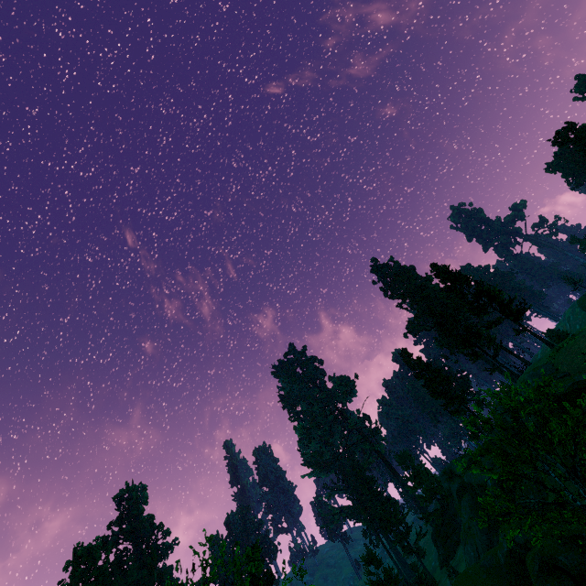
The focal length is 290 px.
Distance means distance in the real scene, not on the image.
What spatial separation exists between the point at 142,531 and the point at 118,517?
6.93 meters

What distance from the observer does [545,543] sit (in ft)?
69.5

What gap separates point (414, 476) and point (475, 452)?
167 feet

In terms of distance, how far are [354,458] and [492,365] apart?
41.4 m

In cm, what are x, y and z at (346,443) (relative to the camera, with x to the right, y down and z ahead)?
(1401, 3939, 7662)

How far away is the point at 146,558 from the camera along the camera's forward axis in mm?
67438

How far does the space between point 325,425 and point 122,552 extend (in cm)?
5554

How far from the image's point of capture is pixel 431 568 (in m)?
63.0

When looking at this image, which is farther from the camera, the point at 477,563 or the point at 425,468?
the point at 425,468

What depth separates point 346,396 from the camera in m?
79.6

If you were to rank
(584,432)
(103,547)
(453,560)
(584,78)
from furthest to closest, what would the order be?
(584,78) > (103,547) > (453,560) > (584,432)

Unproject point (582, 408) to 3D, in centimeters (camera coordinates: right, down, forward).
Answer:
(2341, 936, 2367)

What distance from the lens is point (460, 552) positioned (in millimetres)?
51125

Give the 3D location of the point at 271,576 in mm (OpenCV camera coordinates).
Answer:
(-3348, 44098, 45594)

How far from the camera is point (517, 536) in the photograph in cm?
2306

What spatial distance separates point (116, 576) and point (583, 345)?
312 ft

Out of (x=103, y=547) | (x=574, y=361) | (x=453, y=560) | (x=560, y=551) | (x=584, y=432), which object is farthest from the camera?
(x=103, y=547)

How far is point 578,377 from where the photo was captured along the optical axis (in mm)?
24219

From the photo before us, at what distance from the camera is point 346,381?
74438 millimetres

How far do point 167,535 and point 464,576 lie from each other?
76.8 m

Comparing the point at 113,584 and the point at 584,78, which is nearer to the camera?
the point at 113,584

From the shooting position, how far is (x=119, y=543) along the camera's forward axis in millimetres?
69438

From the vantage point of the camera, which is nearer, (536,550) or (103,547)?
(536,550)
